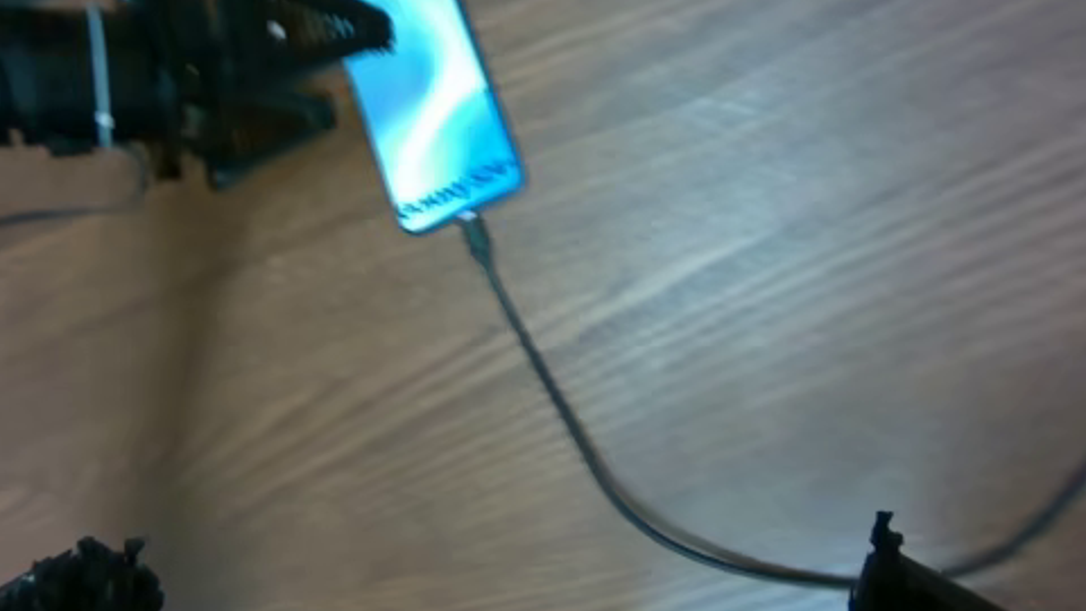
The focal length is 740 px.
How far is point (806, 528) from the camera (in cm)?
35.0
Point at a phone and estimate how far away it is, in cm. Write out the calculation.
Location: (449, 159)
Edges: (358, 101), (479, 56)
Size in the image = √((479 - 358)² + (101 - 56)²) = 129 px
Physical size ≈ 7.3 cm
Distance = focal length × physical size / size in the image = 740 × 7.3 / 129 = 41.9 cm
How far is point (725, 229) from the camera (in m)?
0.357
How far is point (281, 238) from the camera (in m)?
0.439
